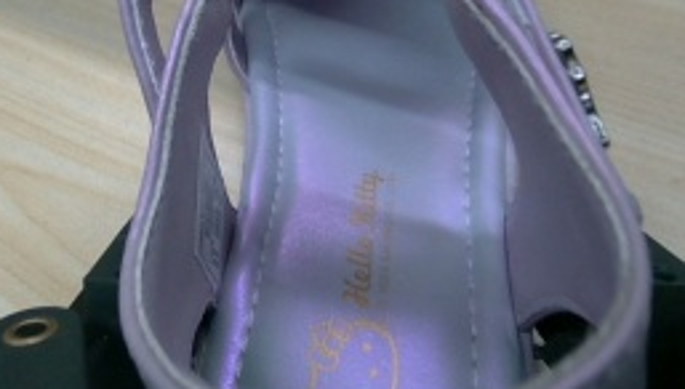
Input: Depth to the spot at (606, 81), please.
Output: It's about 0.144 m away.
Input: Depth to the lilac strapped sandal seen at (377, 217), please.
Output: It's about 0.102 m away.
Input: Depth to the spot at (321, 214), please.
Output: It's about 0.104 m away.
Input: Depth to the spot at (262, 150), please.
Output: It's about 0.116 m away.
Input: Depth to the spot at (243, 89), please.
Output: It's about 0.137 m away.
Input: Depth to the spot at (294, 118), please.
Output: It's about 0.124 m away.
